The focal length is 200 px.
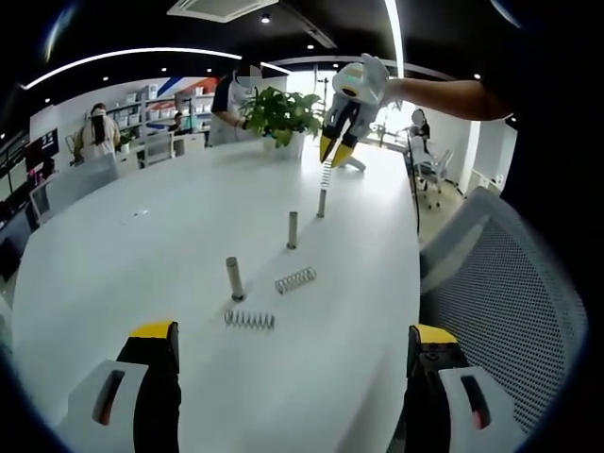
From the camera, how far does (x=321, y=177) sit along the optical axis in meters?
0.611

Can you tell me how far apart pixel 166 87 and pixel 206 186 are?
509.7 centimetres

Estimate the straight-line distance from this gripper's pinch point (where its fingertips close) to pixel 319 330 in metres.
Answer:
0.085

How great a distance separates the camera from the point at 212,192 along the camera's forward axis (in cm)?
48.2

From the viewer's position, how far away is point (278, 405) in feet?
0.394

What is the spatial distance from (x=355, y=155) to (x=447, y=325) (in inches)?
41.41

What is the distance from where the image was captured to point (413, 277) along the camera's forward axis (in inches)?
10.03

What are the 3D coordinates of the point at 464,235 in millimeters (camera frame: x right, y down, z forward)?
(256, 2, 228)

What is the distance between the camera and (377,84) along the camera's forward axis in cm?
20.7

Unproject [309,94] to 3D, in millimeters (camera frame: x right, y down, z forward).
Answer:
(45, -567, 669)

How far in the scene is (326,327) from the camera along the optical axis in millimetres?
192

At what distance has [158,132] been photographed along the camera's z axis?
10.874 feet

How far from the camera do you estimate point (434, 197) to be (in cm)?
313.6

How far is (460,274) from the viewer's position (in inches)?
8.01

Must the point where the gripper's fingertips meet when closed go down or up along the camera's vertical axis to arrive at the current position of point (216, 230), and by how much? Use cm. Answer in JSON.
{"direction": "up", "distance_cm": 6.5}

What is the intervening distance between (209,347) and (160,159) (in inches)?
110.48

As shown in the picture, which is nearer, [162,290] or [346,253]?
[162,290]

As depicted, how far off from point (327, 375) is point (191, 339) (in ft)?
0.454

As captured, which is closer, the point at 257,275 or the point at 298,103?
the point at 257,275

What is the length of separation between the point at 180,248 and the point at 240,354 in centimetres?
20.2

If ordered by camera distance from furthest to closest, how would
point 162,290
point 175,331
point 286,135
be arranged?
point 286,135, point 162,290, point 175,331

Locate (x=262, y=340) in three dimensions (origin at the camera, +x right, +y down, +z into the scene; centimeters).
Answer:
(-3.5, 10.4, 17.5)

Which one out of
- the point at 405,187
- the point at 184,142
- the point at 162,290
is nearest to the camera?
the point at 162,290

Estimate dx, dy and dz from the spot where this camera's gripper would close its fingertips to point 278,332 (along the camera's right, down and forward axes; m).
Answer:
(-0.023, 0.040, 0.068)

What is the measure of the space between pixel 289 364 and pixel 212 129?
1537 mm

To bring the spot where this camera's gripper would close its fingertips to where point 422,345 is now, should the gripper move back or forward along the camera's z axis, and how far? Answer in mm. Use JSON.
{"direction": "back", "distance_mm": 42}

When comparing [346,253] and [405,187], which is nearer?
[346,253]
